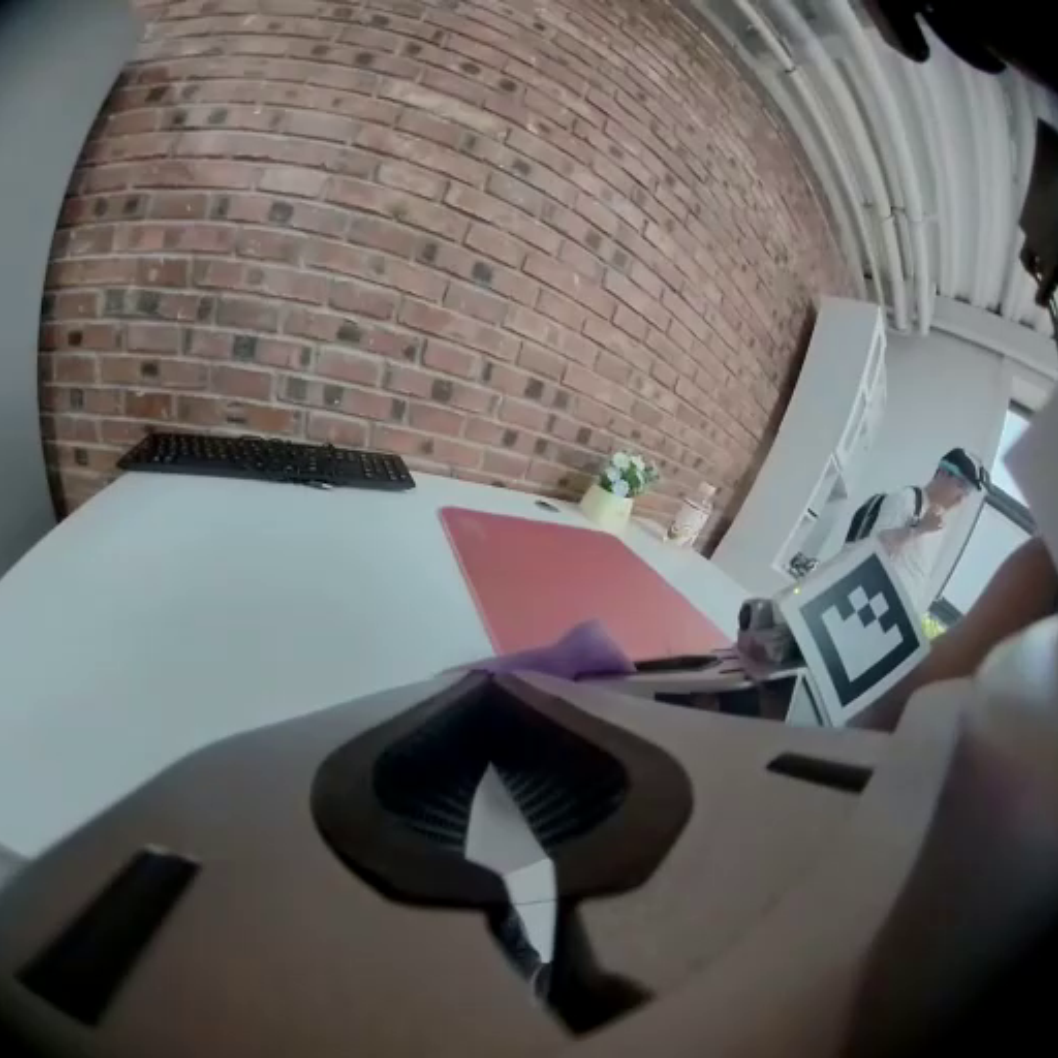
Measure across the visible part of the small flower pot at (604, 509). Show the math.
Actual size ≈ 11.9 cm
Edge pixels: (582, 496), (627, 519)
Size in the image = sqrt((627 - 582)^2 + (519 - 496)^2) = 51 px
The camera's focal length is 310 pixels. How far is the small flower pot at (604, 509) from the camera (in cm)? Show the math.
Distance = focal length * actual size / size in the image = 310 * 11.9 / 51 = 72.3 cm
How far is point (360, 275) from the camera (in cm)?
41.5
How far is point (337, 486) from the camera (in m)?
0.439
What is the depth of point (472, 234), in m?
0.435
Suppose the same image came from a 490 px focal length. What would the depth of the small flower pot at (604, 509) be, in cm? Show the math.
Distance = focal length * actual size / size in the image = 490 * 11.9 / 51 = 114.3 cm
